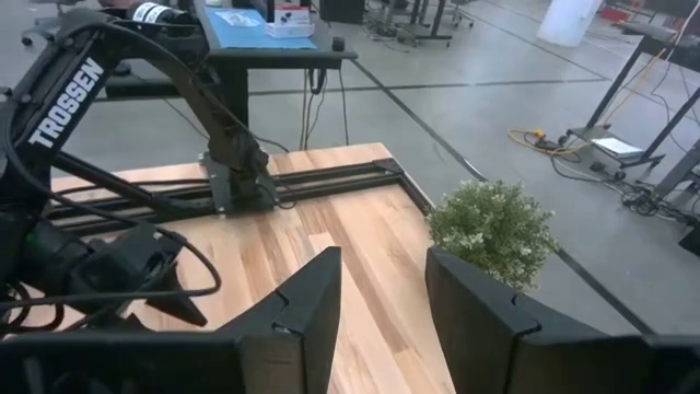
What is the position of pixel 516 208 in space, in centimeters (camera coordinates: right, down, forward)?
(24.6, 1.4, 52.4)

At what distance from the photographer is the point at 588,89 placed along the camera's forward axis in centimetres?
419.3

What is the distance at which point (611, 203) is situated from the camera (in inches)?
98.76

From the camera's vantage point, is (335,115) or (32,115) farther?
(335,115)

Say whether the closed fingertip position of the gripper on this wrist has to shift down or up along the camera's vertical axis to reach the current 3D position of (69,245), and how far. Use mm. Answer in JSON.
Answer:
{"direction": "down", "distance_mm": 26}

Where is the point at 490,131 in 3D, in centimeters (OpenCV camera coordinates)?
(120.2, -57.8, 304.0)

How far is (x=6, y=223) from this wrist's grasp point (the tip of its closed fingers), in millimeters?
334

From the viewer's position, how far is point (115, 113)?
2484 millimetres

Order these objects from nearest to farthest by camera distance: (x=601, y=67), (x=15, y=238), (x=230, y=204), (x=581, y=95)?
1. (x=15, y=238)
2. (x=230, y=204)
3. (x=581, y=95)
4. (x=601, y=67)

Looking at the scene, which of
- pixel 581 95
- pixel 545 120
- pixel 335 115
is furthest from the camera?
pixel 581 95

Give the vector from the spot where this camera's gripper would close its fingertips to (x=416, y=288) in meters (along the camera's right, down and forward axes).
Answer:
(0.107, 0.143, 0.532)

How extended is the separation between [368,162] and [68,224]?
0.622 metres

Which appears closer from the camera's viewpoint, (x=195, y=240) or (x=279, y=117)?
(x=195, y=240)

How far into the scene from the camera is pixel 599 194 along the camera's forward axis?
2.572 meters

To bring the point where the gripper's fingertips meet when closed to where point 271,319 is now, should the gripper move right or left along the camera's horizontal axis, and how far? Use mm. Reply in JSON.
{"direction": "left", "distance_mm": 24}

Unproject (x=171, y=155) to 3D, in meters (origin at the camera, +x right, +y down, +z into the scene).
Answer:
(-1.133, -0.271, 2.219)

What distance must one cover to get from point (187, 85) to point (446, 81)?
3730 mm

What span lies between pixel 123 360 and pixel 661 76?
17.454ft

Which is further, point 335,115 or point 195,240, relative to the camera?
point 335,115

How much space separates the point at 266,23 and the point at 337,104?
190.3 centimetres

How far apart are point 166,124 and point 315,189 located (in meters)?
2.137

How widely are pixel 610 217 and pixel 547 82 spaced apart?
241.9 cm

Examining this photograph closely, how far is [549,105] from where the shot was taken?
3.657 m

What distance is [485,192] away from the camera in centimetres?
53.6

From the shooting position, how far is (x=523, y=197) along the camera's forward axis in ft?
1.786

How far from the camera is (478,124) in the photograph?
3114 millimetres

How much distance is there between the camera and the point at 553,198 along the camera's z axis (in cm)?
244.9
